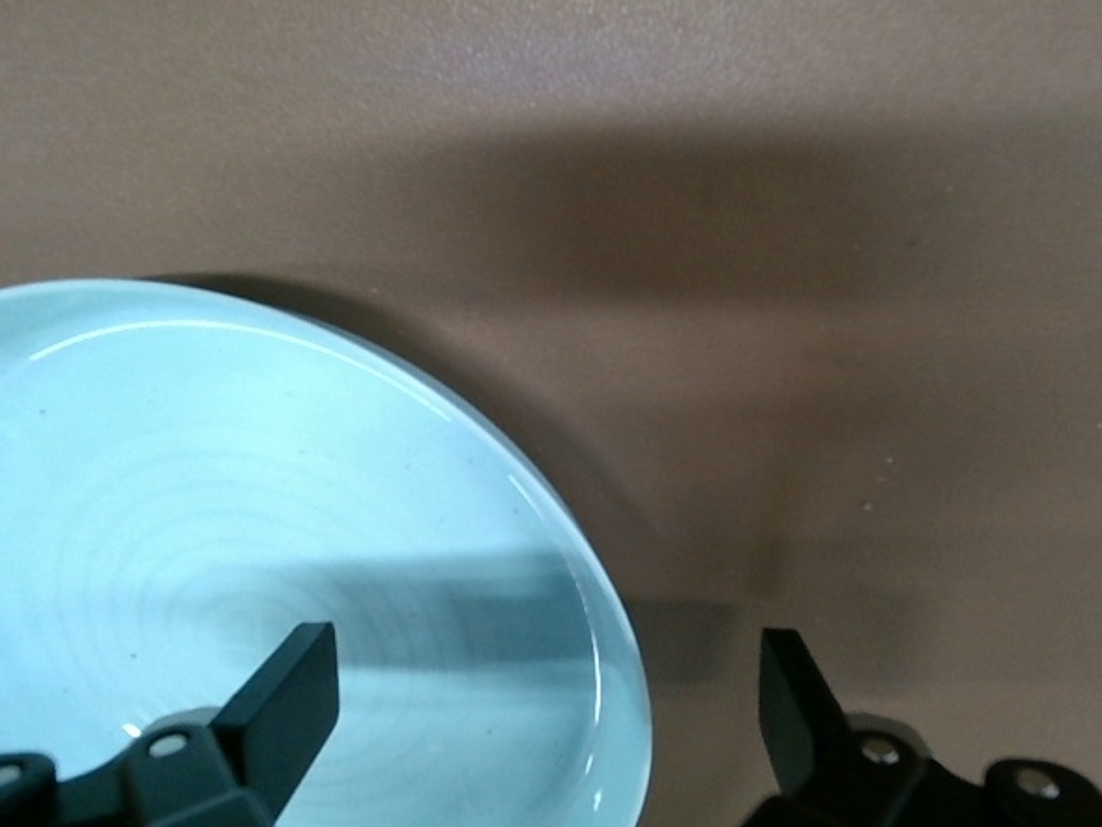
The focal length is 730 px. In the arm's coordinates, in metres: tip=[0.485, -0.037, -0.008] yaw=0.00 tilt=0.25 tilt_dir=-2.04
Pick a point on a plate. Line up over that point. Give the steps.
Plate: at (281, 530)
Spot straight below the gripper: (555, 646)
Error right in the image ~ -0.057 m
Error up in the image ~ 0.031 m
Image right, in the arm's axes = (cos(yaw), sin(yaw)) = (cos(0.00), sin(0.00)) = (1.000, 0.000)
Image up, in the arm's axes = (-sin(yaw), cos(yaw)) = (0.000, 1.000)
Move = error right * image right + error up * image up = -0.057 * (1.000, 0.000) + 0.031 * (0.000, 1.000) = (-0.057, 0.031) m
Target = tip + move = (0.485, -0.037) + (-0.057, 0.031) = (0.428, -0.006) m
Distance to move = sqrt((-0.057)**2 + 0.031**2) = 0.065 m
Lined up before moving (within 0.02 m)? 0.065 >= 0.02, so no
